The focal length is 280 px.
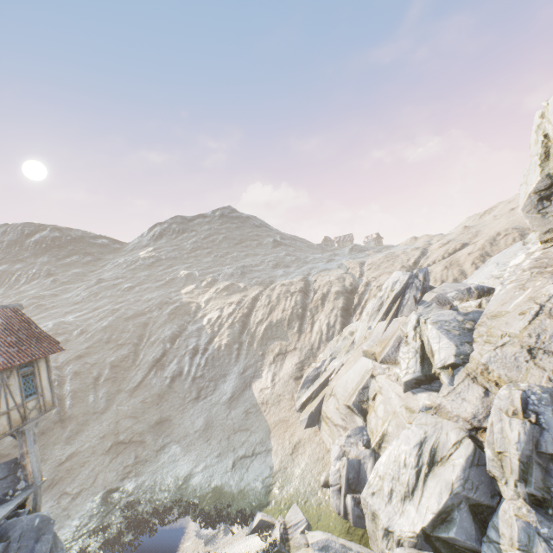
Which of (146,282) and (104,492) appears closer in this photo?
(104,492)

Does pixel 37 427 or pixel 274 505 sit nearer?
pixel 37 427

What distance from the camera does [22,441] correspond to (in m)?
13.7

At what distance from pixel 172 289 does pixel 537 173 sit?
206 ft

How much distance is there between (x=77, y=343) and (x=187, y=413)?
2623 centimetres

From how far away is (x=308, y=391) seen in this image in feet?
88.1

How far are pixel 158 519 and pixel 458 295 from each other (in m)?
25.9

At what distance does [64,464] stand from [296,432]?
21.3 metres

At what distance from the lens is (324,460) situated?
1977 cm

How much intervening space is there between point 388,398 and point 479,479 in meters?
7.18

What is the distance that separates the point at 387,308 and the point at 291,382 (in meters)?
12.8

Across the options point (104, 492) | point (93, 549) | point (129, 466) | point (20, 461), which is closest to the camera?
point (20, 461)

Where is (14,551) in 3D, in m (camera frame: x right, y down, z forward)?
(-11.06, 11.60, 11.66)

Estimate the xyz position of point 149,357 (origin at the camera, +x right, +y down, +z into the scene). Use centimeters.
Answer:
(-1789, 1134, 3881)

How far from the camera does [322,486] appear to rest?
1772cm

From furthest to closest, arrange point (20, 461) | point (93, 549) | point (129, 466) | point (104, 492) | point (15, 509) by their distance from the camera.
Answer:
point (129, 466)
point (104, 492)
point (93, 549)
point (20, 461)
point (15, 509)

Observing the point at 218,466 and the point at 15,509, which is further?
the point at 218,466

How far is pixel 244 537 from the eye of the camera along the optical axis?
1591 centimetres

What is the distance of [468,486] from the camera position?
36.9ft

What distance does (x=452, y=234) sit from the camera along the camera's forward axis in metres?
51.2

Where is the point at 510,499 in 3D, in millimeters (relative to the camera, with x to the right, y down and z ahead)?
(8750, 8362, 10352)

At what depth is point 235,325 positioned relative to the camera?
139 ft

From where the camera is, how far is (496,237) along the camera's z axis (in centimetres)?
3553
